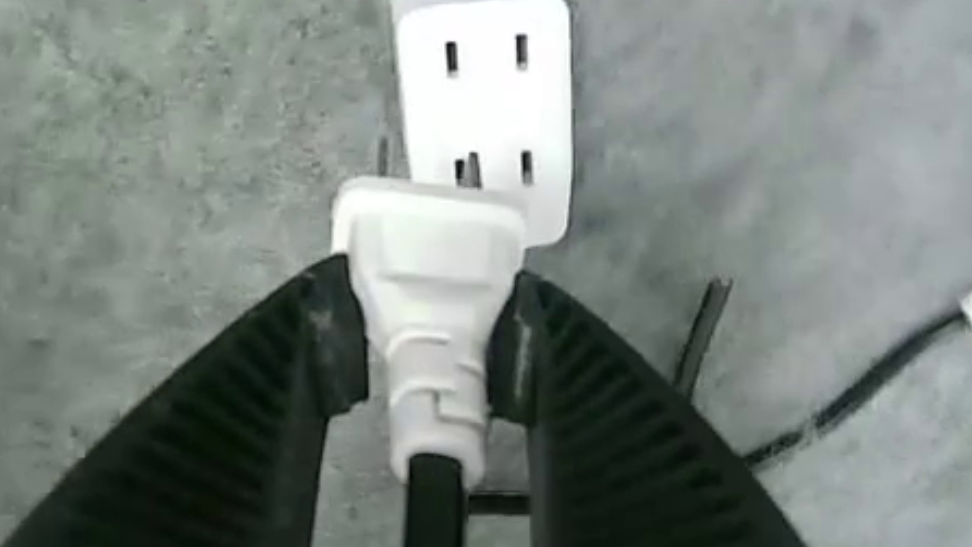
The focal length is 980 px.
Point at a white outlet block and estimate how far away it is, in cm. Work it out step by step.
Location: (480, 79)
Edges: (402, 107), (572, 107)
Size in pixels = 572 - 402 = 170 px
Physical size: about 3.0 cm
Distance = focal length * physical size / size in pixels = 980 * 3.0 / 170 = 17.3 cm
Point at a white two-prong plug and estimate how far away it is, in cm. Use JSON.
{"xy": [426, 266], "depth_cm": 13.1}
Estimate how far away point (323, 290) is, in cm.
12.3
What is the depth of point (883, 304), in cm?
22.4
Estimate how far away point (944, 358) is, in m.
0.233
